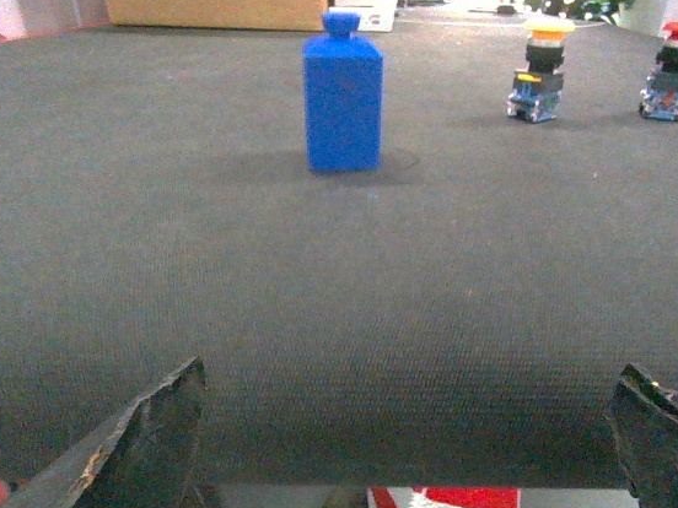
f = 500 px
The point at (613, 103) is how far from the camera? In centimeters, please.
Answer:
Somewhere near 49.1 cm.
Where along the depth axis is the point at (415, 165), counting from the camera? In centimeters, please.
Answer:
Estimated at 33.7 cm.
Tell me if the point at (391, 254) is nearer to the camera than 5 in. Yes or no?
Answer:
no
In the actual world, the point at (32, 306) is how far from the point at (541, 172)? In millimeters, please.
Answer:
Somewhere around 294 mm.
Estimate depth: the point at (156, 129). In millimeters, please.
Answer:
410 mm or so.
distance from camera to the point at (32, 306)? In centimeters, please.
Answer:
It's about 20.7 cm away.
